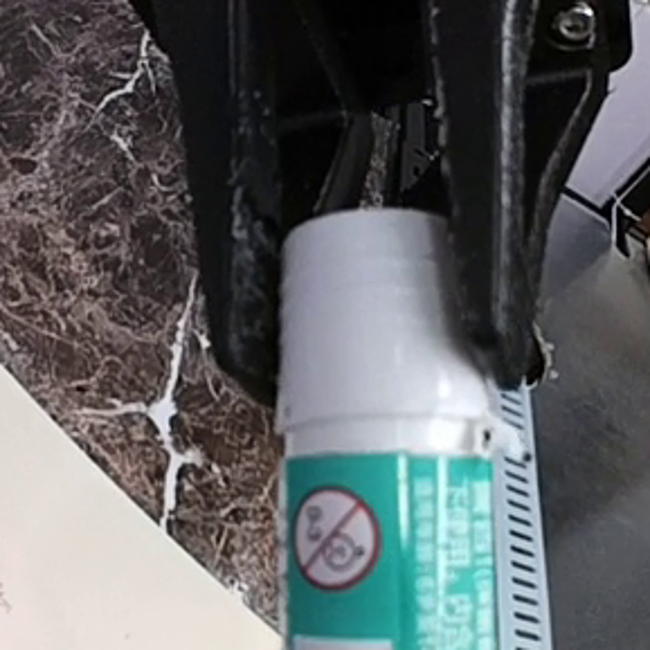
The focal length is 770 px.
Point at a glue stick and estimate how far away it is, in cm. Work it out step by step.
Location: (387, 426)
Opposite edges: (284, 525), (491, 525)
Size in the image = 491 - 284 = 207 px
Real size ~ 2.0 cm
Depth = focal length * real size / size in the image = 770 * 2.0 / 207 = 7.4 cm
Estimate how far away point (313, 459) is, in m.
0.073
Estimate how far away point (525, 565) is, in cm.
42.4
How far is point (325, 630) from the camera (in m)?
0.069
